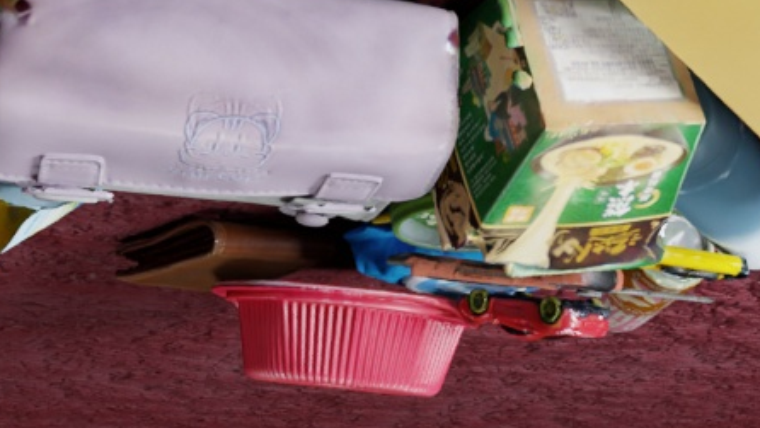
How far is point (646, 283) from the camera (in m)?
1.075
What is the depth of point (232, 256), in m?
1.065
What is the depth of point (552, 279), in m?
0.942
